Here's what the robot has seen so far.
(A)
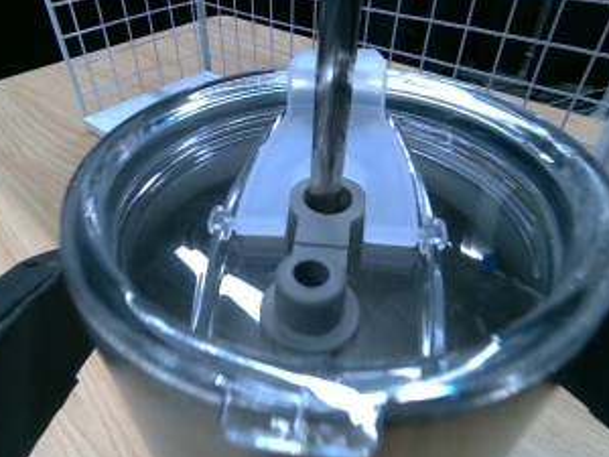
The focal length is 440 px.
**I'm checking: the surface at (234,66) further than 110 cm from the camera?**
no

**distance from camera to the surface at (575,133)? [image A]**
Looks like 41.2 cm.

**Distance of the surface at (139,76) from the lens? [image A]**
Approximately 49.0 cm.

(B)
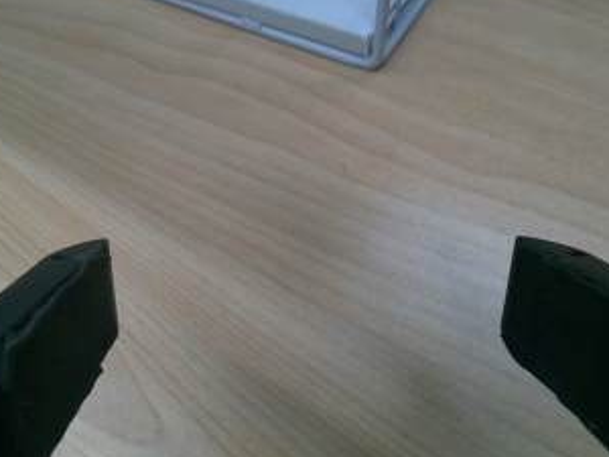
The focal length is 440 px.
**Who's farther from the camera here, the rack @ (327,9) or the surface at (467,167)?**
The rack @ (327,9), I'd say.

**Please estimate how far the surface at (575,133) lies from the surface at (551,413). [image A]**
About 29.0 cm, straight-line.

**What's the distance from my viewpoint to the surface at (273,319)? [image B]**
About 13.7 cm.

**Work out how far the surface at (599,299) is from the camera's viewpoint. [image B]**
Looks like 7.2 cm.

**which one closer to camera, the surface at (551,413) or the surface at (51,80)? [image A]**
It's the surface at (551,413).

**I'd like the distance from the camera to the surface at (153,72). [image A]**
The depth is 51.7 cm.

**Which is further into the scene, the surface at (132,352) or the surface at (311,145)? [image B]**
the surface at (311,145)

